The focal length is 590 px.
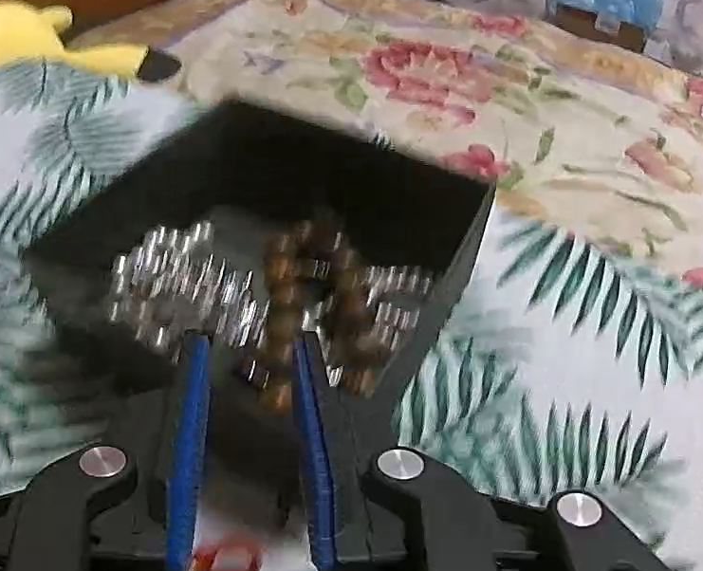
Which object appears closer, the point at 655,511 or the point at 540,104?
the point at 655,511

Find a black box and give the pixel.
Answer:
(453,289)

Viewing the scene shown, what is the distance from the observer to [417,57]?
109.0 cm

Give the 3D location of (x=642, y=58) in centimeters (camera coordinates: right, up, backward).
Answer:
(69.1, 48.5, -115.4)

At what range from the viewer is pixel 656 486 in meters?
0.196

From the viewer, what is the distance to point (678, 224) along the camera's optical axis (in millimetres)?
771

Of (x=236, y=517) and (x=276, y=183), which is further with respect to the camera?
(x=276, y=183)

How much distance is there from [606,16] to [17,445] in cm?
189.2

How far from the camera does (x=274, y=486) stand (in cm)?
18.5

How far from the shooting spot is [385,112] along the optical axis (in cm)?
92.1

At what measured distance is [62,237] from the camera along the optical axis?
19.3 centimetres

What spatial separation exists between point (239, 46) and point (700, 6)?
1.532m

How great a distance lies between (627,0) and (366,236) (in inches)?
70.96

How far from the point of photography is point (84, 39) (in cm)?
88.6

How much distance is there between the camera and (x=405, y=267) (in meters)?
0.257

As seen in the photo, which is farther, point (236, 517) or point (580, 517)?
point (236, 517)

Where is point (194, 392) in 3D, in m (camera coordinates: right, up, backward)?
(-0.028, -0.020, -0.101)

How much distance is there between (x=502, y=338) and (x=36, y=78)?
37.4cm
